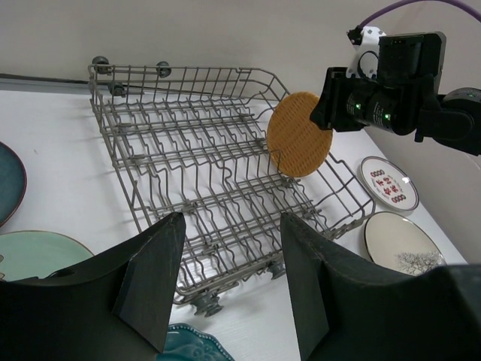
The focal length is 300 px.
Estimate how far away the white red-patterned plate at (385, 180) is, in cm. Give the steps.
Actual span ≈ 18.1 cm
Opposite edges: (363, 161), (416, 207)
Span in pixels = √((416 - 363)² + (207 - 161)²) = 70 px
Depth = focal length × actual span / span in pixels = 300 × 18.1 / 70 = 77.6 cm
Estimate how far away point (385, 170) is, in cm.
82.5
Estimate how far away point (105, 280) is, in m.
0.068
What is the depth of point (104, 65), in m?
0.527
